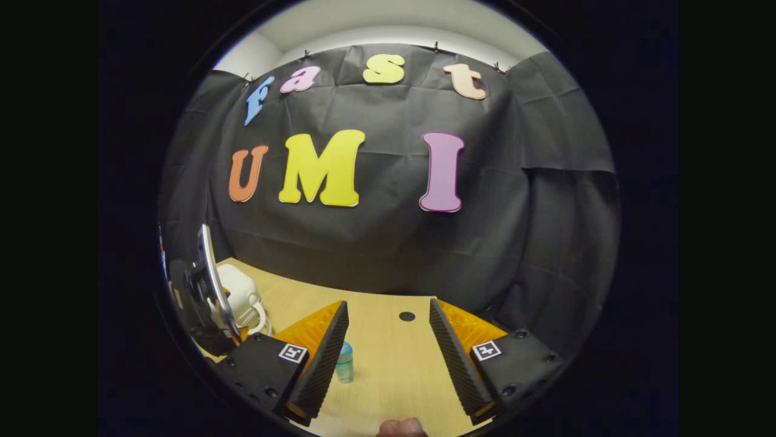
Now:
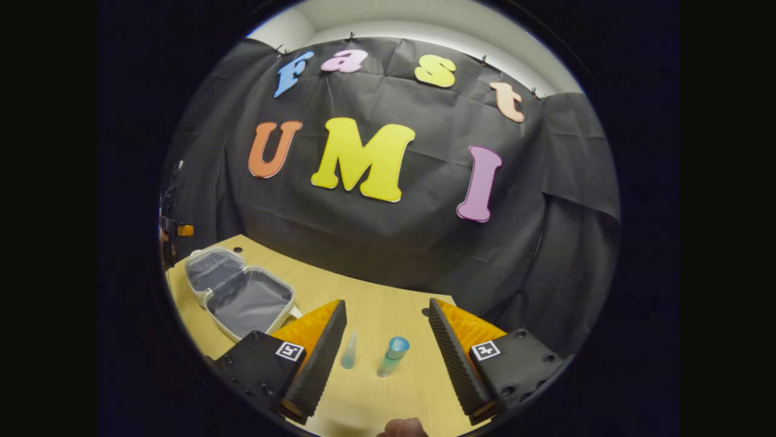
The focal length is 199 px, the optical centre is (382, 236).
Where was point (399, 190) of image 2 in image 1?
[356, 193]
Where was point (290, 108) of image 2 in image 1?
[257, 134]
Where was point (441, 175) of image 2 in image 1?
[397, 170]
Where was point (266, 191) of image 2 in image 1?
[245, 214]
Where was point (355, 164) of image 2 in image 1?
[313, 175]
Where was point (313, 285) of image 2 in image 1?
[293, 298]
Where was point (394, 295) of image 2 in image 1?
[374, 301]
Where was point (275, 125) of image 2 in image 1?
[247, 151]
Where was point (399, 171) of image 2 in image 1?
[354, 174]
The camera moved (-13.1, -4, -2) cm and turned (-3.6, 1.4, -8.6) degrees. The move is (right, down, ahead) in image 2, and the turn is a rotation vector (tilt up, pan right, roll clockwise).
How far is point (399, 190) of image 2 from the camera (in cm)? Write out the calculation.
Same point in image 1: (356, 193)
Lens distortion: too large to triangulate
Depth ≈ 68.5 cm
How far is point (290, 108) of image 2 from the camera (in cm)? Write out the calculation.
Same point in image 1: (257, 134)
Lens distortion: too large to triangulate
Depth ≈ 69.6 cm
